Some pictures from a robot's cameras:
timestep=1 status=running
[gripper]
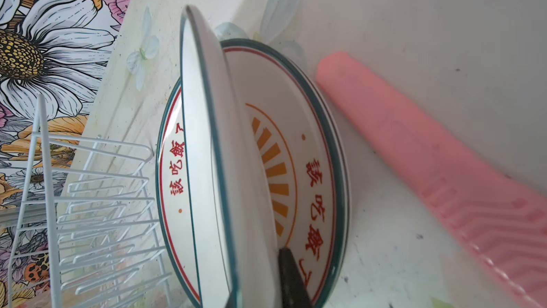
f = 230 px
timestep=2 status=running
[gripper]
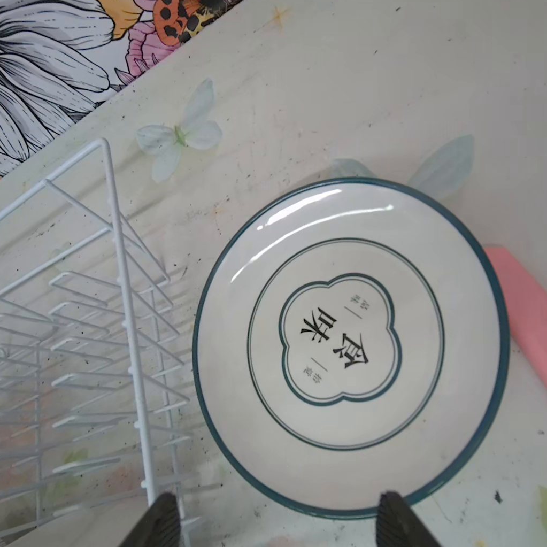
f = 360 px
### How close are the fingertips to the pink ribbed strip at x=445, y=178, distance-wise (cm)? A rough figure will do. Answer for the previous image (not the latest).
about 8 cm

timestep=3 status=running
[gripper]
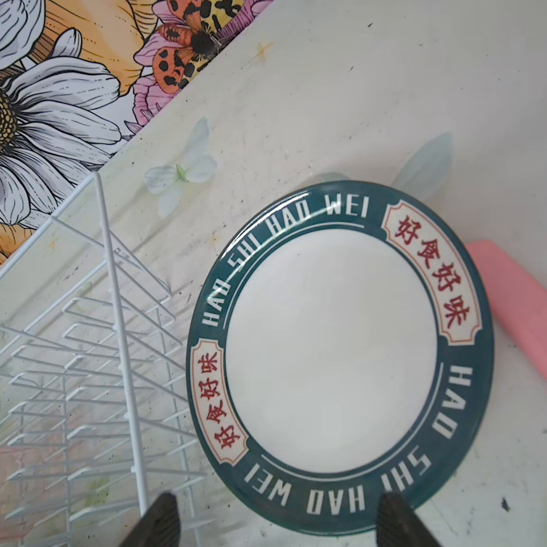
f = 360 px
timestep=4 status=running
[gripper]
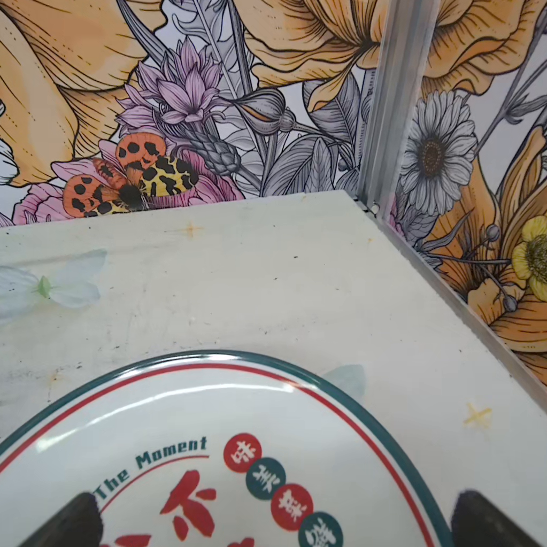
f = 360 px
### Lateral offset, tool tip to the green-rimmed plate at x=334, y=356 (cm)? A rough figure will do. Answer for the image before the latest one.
right by 4 cm

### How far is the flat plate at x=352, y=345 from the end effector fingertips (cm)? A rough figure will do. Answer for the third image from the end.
about 15 cm

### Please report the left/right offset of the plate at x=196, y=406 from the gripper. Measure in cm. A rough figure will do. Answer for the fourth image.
left by 4 cm

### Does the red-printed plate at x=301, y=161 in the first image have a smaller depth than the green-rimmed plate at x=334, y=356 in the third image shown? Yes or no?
yes

